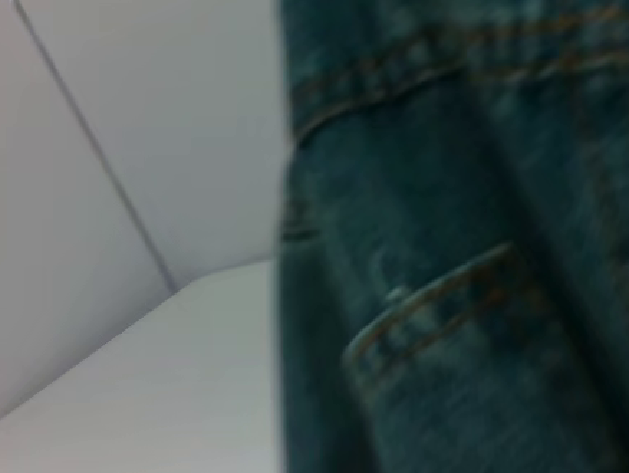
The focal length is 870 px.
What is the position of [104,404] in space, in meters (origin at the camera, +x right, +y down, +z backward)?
(-0.191, 0.153, -0.788)

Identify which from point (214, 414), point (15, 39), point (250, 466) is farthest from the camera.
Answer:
point (15, 39)

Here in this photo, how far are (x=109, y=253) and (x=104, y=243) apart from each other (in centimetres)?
1.4

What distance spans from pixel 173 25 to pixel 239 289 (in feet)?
0.985

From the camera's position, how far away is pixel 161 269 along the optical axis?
106.4 cm

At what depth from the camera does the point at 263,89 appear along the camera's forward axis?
3.096 ft

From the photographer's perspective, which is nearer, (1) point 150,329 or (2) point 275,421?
(2) point 275,421

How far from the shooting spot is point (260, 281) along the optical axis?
0.937 meters

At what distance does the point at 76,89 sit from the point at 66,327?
0.910 ft

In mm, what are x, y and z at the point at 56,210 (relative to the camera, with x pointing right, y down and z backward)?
(-291, -29, -979)

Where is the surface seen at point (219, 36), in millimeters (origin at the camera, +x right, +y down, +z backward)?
(-103, -216, -947)

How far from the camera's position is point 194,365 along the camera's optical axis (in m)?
0.766

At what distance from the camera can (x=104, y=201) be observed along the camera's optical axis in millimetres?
1026

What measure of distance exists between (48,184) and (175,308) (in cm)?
20.2

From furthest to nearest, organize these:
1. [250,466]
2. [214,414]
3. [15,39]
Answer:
[15,39], [214,414], [250,466]

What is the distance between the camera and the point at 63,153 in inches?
39.24

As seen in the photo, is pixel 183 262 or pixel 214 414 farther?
pixel 183 262

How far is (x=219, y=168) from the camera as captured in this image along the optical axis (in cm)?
99.8

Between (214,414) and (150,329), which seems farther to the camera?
(150,329)

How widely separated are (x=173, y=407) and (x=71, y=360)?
1.043ft

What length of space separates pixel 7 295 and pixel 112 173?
201 millimetres

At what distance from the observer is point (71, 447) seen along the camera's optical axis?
718 mm

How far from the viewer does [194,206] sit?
3.385 ft
